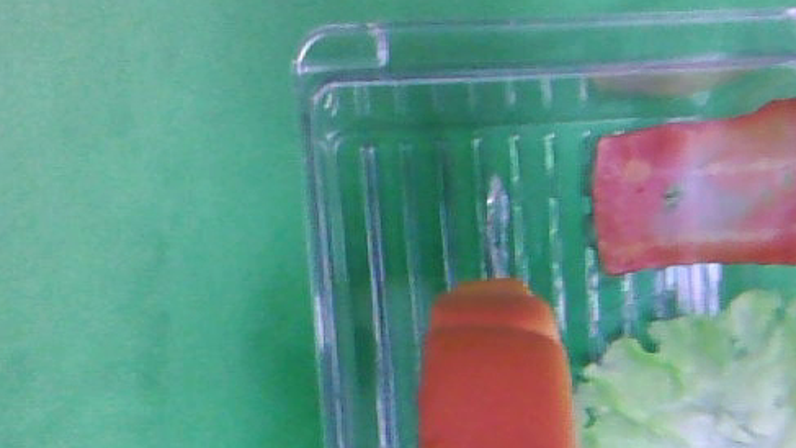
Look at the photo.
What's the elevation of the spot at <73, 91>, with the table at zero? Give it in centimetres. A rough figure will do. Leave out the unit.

0

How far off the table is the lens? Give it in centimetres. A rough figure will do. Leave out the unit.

24

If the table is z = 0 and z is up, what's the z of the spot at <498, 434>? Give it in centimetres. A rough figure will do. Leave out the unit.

15

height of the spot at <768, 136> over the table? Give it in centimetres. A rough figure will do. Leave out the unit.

3

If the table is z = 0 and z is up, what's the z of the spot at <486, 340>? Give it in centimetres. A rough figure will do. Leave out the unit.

14

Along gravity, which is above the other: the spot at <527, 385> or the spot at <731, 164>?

spot at <527, 385>

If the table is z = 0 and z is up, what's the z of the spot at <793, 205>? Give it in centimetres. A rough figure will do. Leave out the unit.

4

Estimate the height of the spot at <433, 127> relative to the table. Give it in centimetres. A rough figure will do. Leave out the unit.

0

